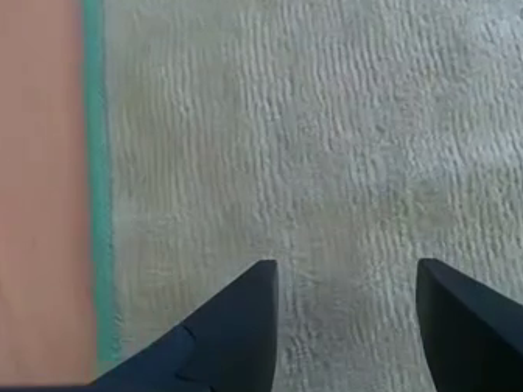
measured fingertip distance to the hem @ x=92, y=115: 8.2 centimeters
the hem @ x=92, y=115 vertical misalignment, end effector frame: up: 2.8 centimeters
